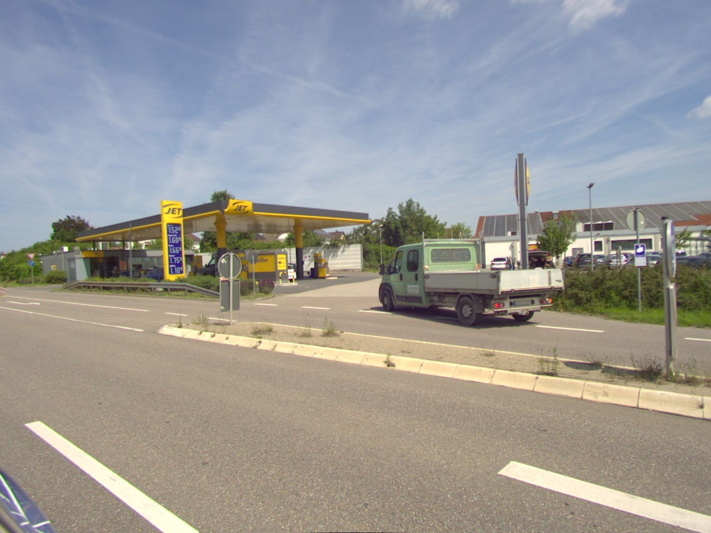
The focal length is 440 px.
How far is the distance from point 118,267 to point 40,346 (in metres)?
46.1

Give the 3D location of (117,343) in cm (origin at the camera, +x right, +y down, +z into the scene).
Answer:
(-499, 157, 934)

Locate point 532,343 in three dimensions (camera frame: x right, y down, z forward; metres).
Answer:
(3.29, 1.39, 8.22)

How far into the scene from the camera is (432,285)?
12.2 m

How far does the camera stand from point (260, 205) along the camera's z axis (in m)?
33.0

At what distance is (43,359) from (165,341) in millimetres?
2185

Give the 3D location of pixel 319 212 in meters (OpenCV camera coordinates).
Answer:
(-3.08, -4.54, 37.91)

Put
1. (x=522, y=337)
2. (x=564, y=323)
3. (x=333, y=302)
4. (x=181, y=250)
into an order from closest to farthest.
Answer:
1. (x=522, y=337)
2. (x=564, y=323)
3. (x=333, y=302)
4. (x=181, y=250)

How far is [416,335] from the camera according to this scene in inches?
383

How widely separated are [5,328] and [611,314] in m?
17.2

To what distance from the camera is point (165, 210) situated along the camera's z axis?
98.2ft

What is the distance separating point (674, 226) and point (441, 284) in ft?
23.6

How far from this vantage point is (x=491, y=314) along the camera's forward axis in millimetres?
10269

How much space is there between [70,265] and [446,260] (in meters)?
49.0

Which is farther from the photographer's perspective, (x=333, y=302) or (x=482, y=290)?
(x=333, y=302)

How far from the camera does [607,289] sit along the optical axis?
43.7 ft

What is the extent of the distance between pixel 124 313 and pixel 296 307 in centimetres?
652

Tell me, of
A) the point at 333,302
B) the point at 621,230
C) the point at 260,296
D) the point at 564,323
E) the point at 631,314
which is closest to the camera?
the point at 564,323

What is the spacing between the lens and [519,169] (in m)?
18.9

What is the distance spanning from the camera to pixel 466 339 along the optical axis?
8.93 m

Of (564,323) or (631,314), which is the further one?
(631,314)

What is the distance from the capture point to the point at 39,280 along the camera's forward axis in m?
50.9

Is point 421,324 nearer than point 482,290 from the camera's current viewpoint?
No
